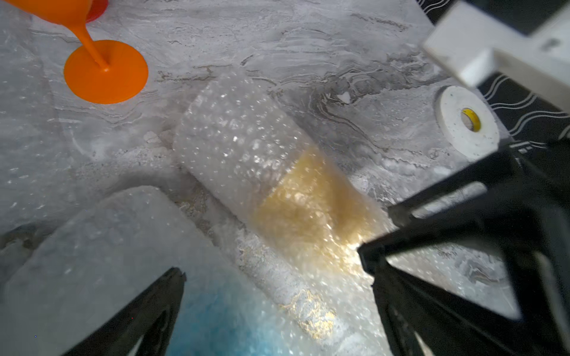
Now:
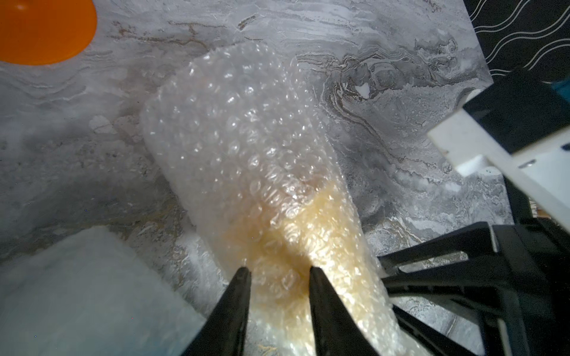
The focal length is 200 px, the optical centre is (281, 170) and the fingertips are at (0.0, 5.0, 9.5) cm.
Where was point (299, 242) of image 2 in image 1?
[293, 199]
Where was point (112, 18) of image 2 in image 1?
[157, 69]
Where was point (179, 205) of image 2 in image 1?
[204, 189]
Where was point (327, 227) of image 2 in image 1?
[311, 185]
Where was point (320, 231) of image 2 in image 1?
[306, 189]
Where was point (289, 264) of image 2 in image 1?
[290, 217]
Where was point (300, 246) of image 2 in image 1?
[294, 202]
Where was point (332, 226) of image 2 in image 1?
[315, 184]
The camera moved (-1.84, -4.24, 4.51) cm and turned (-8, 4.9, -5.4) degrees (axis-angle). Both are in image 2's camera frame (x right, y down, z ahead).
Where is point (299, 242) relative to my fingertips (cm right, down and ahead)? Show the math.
In image 1: (293, 199)
Lens distortion: small
Corrected for the turn = (293, 199) rotated by (8, -4.9, 5.4) degrees = (274, 171)
Disparity in y = 171 − 242 = -71 px
Pixels from centre = 171 − 170 = 1 px
Depth = (focal length × move down − pixels from centre × move ahead) / disparity = (200 × (-4.24) − 1 × 4.51) / (-71) = (-848 − 4.51) / (-71) = -852.51 / (-71) = 12.0 cm
Right of the camera ≈ 1.1 cm
Down from the camera ≈ 4.0 cm
From the fingertips = (right, down, depth) − fingertips = (1.1, 4.0, 12.0) − (0.0, 5.0, 9.5) = (1.1, -1.0, 2.5) cm
Would the fingertips close on that exact spot? no
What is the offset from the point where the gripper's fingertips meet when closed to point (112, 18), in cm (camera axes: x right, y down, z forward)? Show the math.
In image 1: (157, 69)
Lens distortion: small
Corrected for the turn = (157, 69) rotated by (8, -4.9, 5.4) degrees = (132, 9)
Disparity in x = 132 − 112 = 20 px
Pixels from centre = 132 − 281 = -149 px
Depth = (focal length × move right − pixels from centre × move ahead) / disparity = (200 × (-1.84) − (-149) × 4.51) / 20 = (-368 − (-671.99)) / 20 = 303.99 / 20 = 15.2 cm
Right of the camera ≈ -13.0 cm
Down from the camera ≈ -10.9 cm
From the fingertips = (right, down, depth) − fingertips = (-13.0, -10.9, 15.2) − (0.0, 5.0, 9.5) = (-13.0, -15.9, 5.7) cm
Would the fingertips close on that exact spot? no
